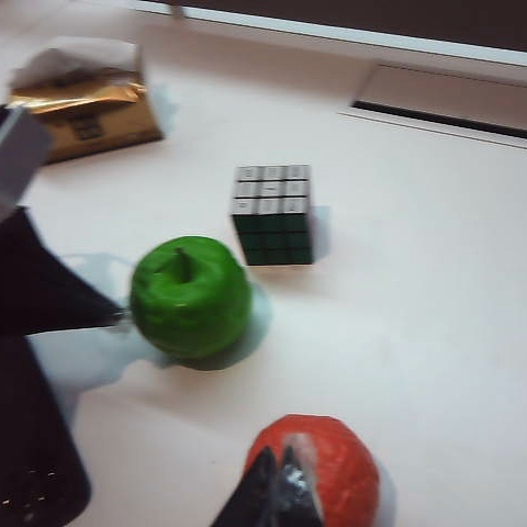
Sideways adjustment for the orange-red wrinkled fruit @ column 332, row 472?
9 mm to the right

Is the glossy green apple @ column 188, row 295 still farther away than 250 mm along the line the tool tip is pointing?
no

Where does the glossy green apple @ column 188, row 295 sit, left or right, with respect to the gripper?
left

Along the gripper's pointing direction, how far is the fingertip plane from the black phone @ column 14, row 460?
132 mm

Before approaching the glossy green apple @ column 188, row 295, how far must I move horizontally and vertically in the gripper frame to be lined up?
80 mm to the left; 97 mm down

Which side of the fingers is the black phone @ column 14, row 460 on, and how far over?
186 mm to the left

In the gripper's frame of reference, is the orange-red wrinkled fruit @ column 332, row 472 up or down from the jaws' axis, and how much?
125 mm down

